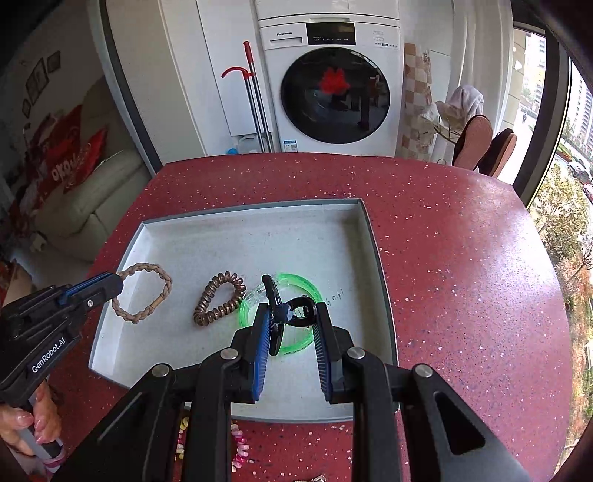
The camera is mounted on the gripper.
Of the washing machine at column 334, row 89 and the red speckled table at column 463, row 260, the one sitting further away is the washing machine.
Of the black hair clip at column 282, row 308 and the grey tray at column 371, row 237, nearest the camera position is the black hair clip.
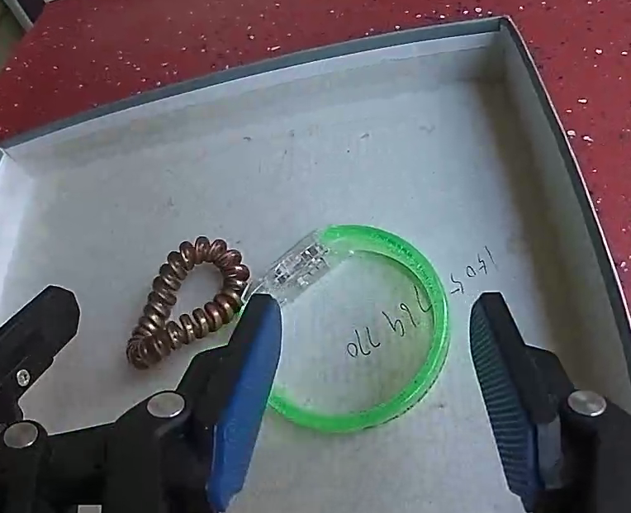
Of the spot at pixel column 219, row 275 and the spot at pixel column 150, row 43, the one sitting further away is the spot at pixel column 150, row 43.
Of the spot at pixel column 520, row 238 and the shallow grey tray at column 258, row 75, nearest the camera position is the spot at pixel column 520, row 238.
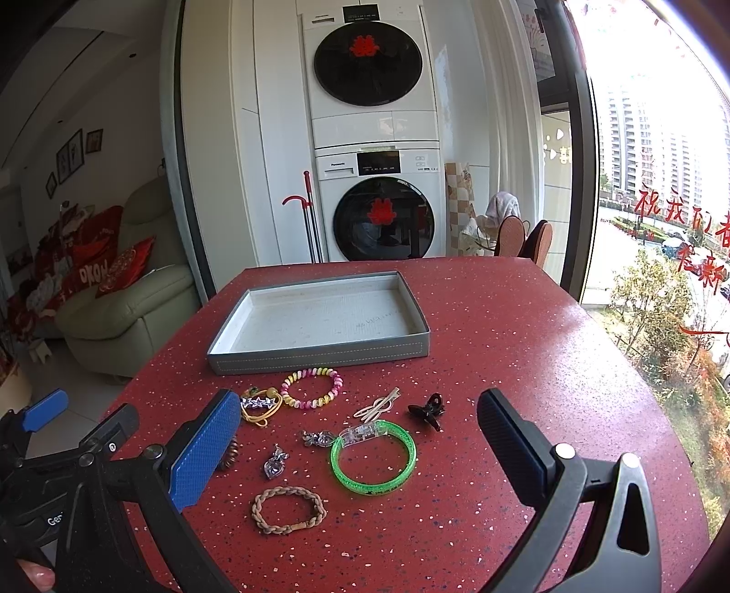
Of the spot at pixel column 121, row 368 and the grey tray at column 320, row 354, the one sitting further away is the spot at pixel column 121, row 368.
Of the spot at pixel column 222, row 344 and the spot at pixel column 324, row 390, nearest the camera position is the spot at pixel column 324, row 390.
